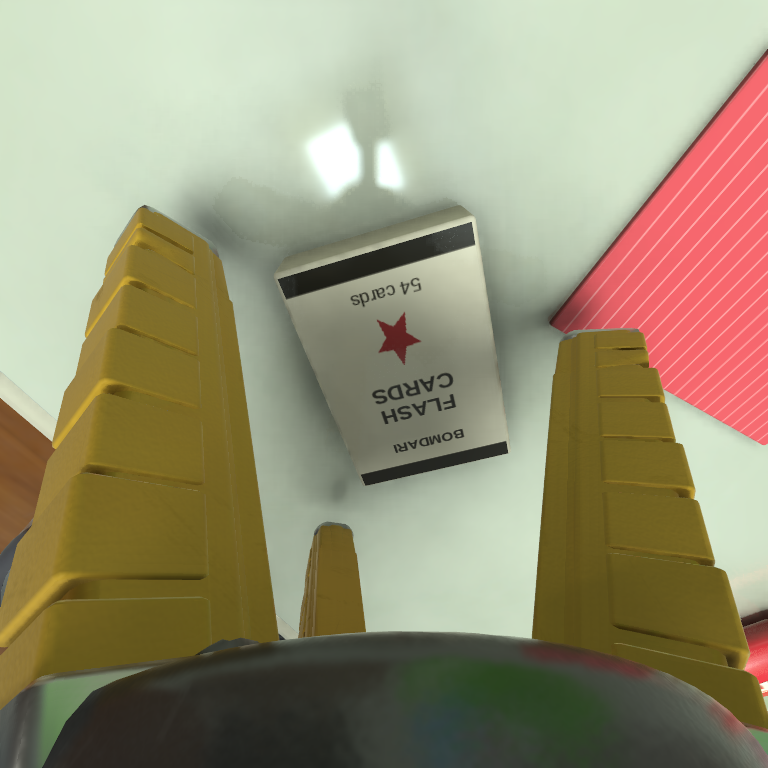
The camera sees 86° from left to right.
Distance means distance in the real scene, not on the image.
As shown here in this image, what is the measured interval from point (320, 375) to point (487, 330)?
0.183ft

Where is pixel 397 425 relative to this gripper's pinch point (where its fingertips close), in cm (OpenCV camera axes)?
(0.9, 1.0, 1.3)

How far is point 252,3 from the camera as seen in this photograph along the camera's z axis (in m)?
0.103

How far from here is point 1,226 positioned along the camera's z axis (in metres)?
0.128

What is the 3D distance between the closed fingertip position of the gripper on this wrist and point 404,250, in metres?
0.047

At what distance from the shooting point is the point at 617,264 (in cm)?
13.8

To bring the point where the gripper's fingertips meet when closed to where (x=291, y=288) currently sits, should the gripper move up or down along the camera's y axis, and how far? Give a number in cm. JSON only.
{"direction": "up", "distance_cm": 3.3}

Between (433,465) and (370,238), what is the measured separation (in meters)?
0.086

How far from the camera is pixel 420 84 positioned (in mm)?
113

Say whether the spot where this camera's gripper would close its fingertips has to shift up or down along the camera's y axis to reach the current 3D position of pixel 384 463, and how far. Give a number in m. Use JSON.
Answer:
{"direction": "down", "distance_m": 0.026}

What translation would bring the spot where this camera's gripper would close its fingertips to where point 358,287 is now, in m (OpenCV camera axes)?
(-0.004, -0.033, -0.014)

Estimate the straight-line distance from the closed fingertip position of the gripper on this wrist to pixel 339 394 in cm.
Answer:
1.3

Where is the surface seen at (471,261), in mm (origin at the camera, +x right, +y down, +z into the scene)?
(25, -35, 118)

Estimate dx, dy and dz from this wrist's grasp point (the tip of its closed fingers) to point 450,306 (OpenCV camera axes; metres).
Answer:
(0.024, -0.028, -0.010)

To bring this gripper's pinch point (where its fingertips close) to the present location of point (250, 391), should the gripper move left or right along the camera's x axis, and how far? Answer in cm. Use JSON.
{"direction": "left", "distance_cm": 4.9}

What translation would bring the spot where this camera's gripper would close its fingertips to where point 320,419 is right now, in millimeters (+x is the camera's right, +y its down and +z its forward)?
(-23, 10, 36)

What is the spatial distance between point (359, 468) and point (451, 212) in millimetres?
96

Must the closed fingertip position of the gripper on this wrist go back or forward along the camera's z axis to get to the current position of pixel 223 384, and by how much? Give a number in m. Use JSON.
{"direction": "back", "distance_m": 0.062}

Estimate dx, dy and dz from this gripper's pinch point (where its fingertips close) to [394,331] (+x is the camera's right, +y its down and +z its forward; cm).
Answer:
(0.7, -2.1, -0.7)

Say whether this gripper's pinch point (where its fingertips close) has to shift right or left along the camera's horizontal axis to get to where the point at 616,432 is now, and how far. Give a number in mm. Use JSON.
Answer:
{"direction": "right", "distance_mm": 51}
